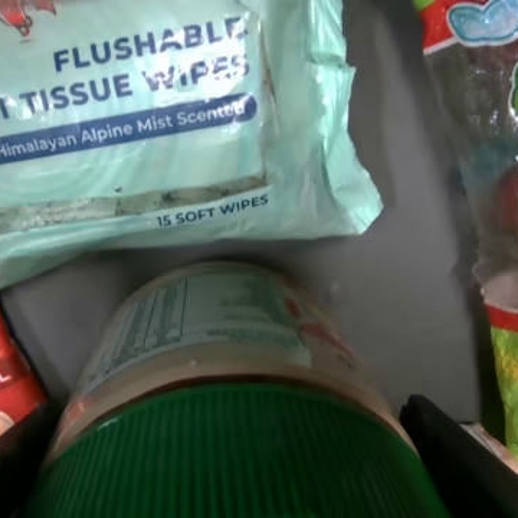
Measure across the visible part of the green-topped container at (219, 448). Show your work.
True size ~ 5.1 cm
Edges: (68, 448), (410, 448)
Size in the image = 410 - 68 = 342 px
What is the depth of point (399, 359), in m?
0.13
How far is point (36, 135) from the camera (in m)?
0.08
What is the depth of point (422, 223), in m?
0.12
